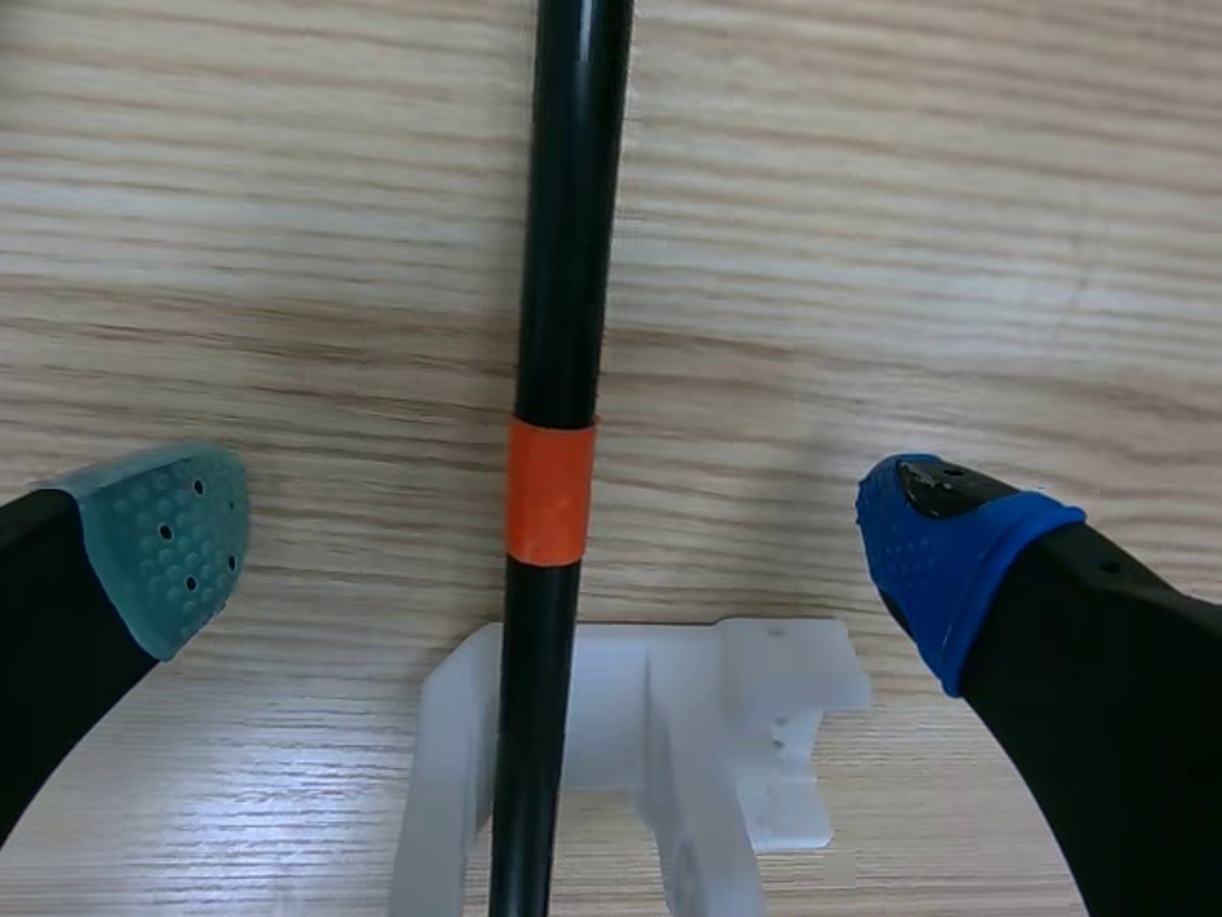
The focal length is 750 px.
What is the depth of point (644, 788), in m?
0.144
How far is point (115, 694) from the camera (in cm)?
8.7
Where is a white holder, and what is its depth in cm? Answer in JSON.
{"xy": [690, 717], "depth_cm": 13.9}
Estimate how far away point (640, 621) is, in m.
0.156
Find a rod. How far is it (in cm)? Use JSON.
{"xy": [583, 39], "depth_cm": 8.8}
